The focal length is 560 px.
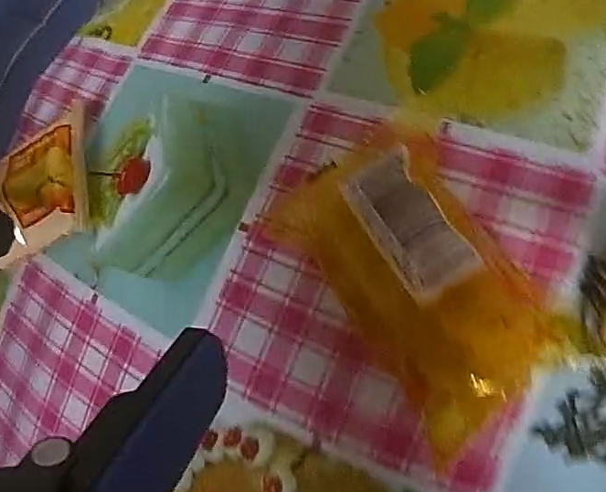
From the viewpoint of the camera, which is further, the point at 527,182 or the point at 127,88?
the point at 127,88

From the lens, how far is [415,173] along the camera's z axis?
163 millimetres

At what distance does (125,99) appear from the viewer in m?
0.289

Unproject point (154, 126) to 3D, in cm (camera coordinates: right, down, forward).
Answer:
(-7.6, -5.6, 27.3)

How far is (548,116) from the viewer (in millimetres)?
192

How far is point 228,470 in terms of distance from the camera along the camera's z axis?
0.204 m

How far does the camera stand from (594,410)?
0.524 feet

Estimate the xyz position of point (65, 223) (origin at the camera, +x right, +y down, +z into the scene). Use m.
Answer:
(-0.114, -0.007, 0.252)

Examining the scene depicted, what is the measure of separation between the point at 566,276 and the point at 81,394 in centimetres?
21.2

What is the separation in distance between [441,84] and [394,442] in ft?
0.454

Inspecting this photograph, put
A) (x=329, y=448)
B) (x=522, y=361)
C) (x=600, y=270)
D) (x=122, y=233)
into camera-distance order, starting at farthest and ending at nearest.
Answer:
(x=122, y=233), (x=329, y=448), (x=600, y=270), (x=522, y=361)

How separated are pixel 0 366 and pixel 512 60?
29.3 centimetres

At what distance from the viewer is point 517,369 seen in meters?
0.145

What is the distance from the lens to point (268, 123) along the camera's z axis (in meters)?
0.245

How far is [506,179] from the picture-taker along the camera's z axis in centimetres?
19.4

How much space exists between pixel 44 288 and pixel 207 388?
0.656ft

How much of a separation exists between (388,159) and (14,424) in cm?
23.2

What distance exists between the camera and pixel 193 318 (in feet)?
0.755

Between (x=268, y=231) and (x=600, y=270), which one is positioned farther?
(x=268, y=231)

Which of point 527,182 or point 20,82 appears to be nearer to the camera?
point 527,182

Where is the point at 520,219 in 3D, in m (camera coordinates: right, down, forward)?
(0.076, -0.008, 0.188)

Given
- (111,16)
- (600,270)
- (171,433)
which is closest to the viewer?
(171,433)

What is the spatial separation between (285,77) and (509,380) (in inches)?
6.60
